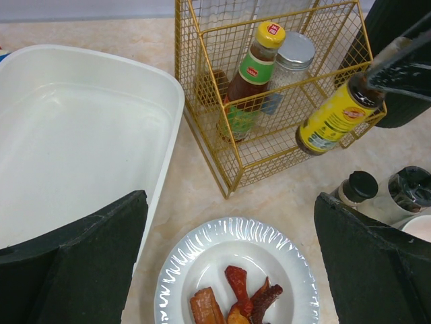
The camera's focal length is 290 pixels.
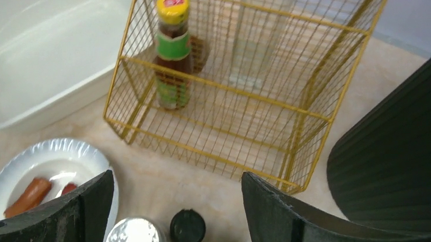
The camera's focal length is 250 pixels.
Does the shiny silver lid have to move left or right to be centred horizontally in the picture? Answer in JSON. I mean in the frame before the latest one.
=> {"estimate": "left"}
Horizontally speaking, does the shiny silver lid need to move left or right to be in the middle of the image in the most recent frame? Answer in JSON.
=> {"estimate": "right"}
